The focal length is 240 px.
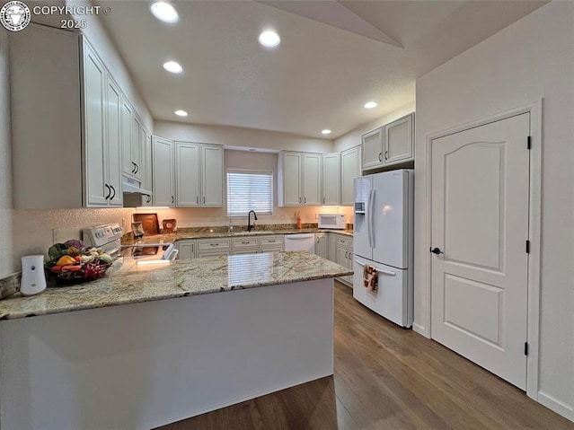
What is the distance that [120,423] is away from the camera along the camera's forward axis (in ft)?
4.67

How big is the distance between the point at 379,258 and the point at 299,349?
1642 mm

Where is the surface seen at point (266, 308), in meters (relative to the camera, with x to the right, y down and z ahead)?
(-0.15, 0.67, 1.73)

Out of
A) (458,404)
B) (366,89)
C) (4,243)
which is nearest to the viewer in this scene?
(4,243)

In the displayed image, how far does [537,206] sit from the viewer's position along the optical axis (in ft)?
5.58

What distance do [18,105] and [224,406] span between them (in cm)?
223

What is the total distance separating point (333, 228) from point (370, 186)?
1.80 metres

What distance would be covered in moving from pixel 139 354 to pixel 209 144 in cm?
352

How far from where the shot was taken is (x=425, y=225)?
2.56 m

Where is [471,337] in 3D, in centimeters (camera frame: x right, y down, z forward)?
(164, 109, 214)

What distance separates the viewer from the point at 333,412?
5.30 feet

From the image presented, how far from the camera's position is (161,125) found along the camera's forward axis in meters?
4.03

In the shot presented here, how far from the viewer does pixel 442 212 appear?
7.83ft

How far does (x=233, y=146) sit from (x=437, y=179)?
3388mm

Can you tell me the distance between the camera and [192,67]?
7.95 ft

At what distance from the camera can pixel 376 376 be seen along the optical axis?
1961 millimetres

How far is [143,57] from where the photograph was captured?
2.23 meters

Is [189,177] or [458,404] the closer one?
[458,404]

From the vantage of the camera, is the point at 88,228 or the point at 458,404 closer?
the point at 458,404

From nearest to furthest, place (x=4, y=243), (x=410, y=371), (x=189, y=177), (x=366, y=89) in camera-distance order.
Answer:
1. (x=4, y=243)
2. (x=410, y=371)
3. (x=366, y=89)
4. (x=189, y=177)

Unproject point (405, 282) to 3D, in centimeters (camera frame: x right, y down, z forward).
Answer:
(133, 76, 271)

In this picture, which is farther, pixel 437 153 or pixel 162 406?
pixel 437 153

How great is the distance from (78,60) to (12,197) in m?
0.87
